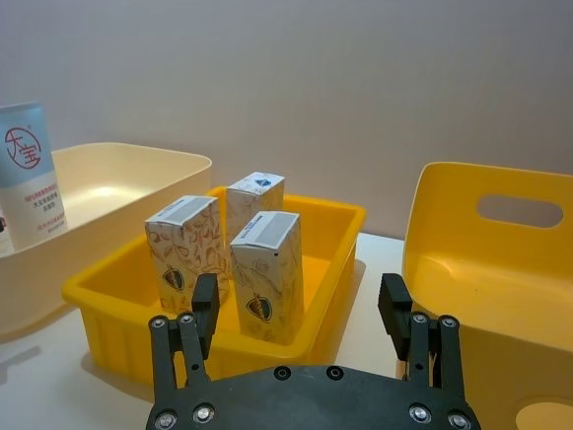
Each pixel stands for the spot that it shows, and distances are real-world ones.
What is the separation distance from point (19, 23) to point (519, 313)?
81.2cm

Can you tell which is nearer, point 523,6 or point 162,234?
point 162,234

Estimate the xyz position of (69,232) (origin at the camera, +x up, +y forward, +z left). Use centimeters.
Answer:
(-1.5, 32.7, 18.7)

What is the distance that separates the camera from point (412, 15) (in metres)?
0.414

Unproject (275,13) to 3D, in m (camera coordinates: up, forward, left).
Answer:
(0.245, 0.463, 0.013)

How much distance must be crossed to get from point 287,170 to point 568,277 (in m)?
0.344

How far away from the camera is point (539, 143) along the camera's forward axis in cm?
41.8

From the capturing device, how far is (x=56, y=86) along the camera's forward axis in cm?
63.6

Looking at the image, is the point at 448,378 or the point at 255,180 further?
the point at 255,180

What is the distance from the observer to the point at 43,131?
359 mm

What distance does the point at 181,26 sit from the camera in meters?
0.512

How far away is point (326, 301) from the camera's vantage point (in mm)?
263

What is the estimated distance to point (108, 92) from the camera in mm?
600

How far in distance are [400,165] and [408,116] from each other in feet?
0.194

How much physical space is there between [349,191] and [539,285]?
0.236m

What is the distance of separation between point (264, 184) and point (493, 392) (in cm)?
25.1

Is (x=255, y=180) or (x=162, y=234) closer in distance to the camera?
(x=162, y=234)

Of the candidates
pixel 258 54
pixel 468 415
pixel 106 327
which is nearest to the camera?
pixel 468 415

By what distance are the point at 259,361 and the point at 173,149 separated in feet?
1.479

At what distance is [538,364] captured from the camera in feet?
0.543

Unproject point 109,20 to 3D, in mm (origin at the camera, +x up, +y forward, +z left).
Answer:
(284, 549, 257)

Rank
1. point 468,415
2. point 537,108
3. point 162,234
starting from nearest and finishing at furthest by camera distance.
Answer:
point 468,415 < point 162,234 < point 537,108

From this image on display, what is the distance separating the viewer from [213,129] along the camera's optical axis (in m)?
0.555
